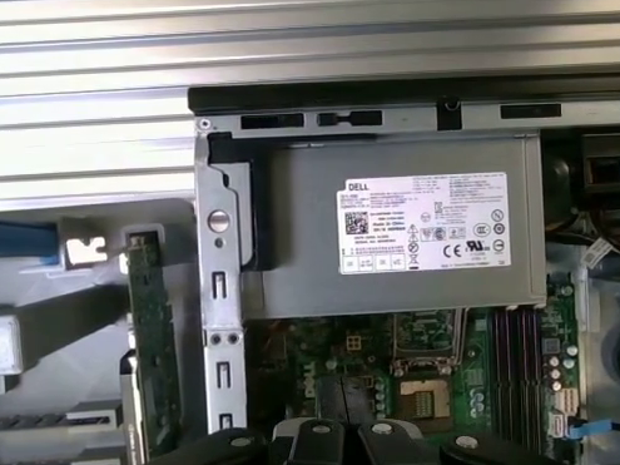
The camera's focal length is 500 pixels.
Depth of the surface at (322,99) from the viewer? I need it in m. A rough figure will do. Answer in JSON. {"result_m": 0.21}
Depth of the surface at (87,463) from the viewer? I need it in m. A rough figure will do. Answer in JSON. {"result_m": 0.35}
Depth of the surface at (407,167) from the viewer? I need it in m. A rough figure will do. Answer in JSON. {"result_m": 0.22}
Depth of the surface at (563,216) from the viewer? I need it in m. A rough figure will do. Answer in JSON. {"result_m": 0.37}
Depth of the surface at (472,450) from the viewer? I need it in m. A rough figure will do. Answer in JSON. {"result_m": 0.10}
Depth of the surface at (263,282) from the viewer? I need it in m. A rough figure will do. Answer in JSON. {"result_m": 0.22}
